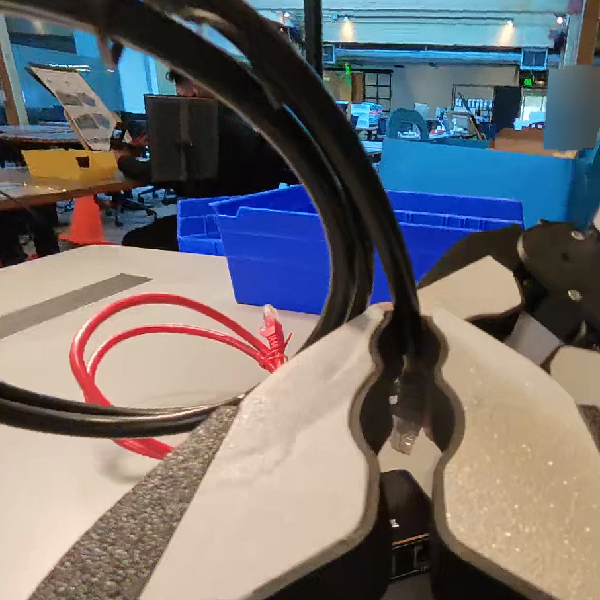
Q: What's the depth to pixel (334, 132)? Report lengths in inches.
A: 3.7 inches
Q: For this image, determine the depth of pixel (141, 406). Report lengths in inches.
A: 15.2 inches
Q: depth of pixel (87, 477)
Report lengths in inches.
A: 12.3 inches
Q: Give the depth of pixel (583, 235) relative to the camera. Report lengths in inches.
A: 8.8 inches
